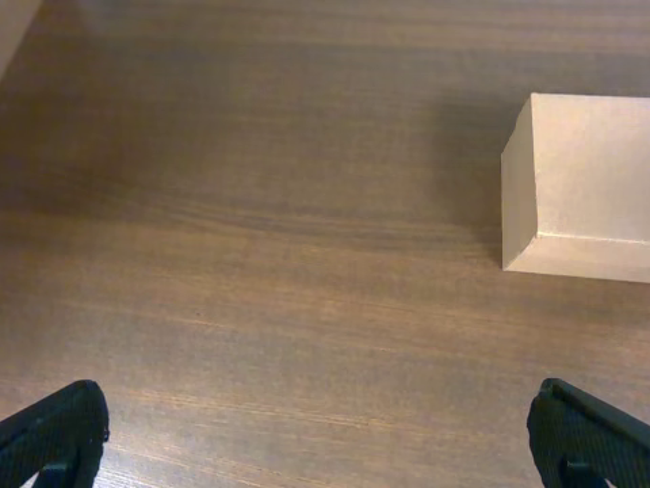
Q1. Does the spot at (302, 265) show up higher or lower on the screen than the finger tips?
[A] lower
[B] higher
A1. [B]

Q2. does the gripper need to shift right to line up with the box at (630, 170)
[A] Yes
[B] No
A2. [A]

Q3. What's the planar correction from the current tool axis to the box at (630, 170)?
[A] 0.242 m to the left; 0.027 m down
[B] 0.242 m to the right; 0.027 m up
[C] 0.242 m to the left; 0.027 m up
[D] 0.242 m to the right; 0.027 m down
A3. [D]

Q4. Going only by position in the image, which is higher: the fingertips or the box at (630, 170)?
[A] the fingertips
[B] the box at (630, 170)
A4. [B]

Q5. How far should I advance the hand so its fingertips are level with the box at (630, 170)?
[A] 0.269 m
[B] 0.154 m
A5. [A]

